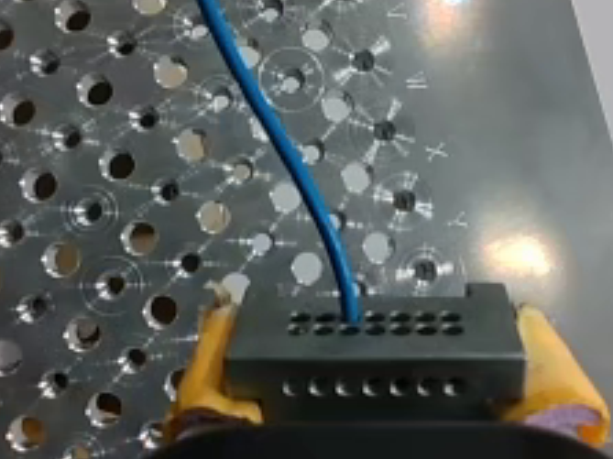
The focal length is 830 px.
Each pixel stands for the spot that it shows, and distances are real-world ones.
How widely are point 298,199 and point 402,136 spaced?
0.110ft

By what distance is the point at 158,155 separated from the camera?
0.220 m

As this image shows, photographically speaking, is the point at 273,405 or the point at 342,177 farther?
the point at 342,177

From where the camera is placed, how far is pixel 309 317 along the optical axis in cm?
11.4

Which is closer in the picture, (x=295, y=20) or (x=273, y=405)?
(x=273, y=405)

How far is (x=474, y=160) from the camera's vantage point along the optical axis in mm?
225

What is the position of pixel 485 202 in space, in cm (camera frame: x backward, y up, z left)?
(-22.5, 0.8, -4.9)

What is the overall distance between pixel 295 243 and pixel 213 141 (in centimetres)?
3.5

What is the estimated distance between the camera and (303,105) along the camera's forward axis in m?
0.222

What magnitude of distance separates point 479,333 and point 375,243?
0.115m

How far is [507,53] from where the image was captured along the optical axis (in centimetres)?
22.7

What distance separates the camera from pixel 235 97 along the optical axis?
0.726 ft

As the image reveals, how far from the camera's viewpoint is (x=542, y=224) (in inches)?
8.88

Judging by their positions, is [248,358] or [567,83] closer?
[248,358]

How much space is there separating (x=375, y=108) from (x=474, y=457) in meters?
0.157

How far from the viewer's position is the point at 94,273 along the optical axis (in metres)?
0.218

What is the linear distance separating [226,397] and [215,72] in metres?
0.132

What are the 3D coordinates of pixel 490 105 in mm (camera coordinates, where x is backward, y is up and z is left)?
(-226, 34, -51)

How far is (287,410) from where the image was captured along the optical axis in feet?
0.350

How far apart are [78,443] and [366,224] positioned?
93 mm

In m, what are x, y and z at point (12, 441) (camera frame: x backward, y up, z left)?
(-0.216, -0.053, 0.074)
